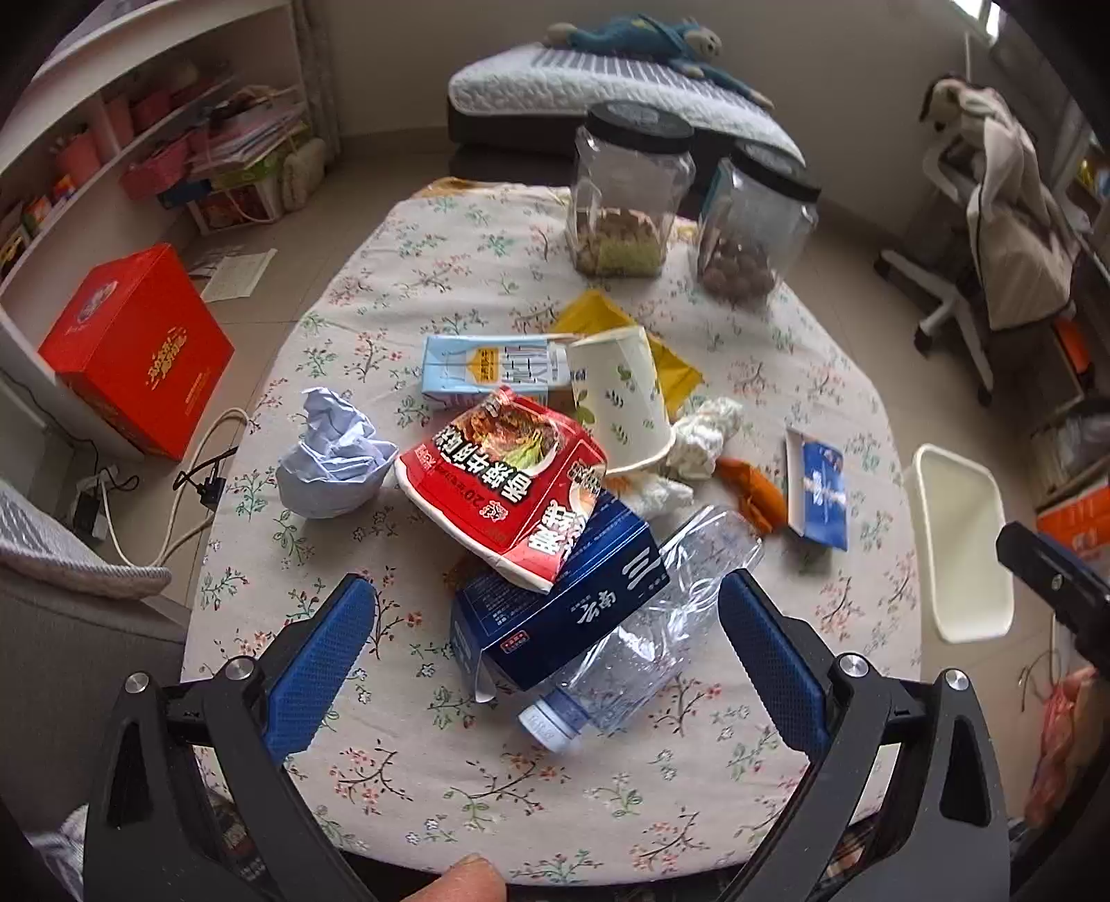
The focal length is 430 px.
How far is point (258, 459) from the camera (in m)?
0.287
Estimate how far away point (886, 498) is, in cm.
31.0
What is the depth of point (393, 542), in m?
0.271
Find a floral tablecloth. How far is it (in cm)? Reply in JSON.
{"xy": [443, 778], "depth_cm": 20.4}
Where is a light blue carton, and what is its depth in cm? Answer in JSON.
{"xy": [487, 363], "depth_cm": 29.9}
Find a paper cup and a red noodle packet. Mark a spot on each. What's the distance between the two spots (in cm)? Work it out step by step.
Paper cup: pixel (619, 396), depth: about 24.6 cm
Red noodle packet: pixel (514, 480), depth: about 21.2 cm
Difference across the image: about 7.5 cm
Depth difference = 24.6 - 21.2 = 3.4 cm
Total distance = sqrt(difference across the image^2 + depth difference^2) = sqrt(7.5^2 + 3.4^2) = 8.2 cm
